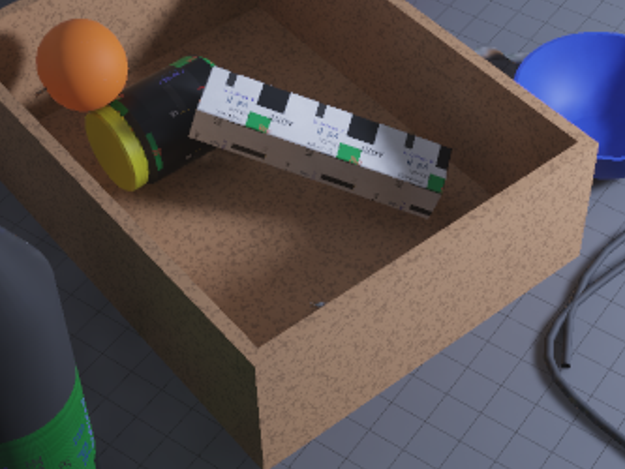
Along the camera's viewing axis, the spot at pixel <252, 184> is 1.126 meters out.
Measured from the camera, the box at <321, 143> is 1.051 meters away.
The distance from the camera to the jar at <151, 124> comes out to 1.075 meters.
Depth comparison of the spot at pixel <614, 104> and the spot at pixel <201, 359>: the farther is the spot at pixel <614, 104>.
The distance between the lens and the spot at pixel <479, 186> is 1.118 meters.
The 3D distance between the box at <321, 143> and the jar at <151, 124> comes to 0.133 meters.
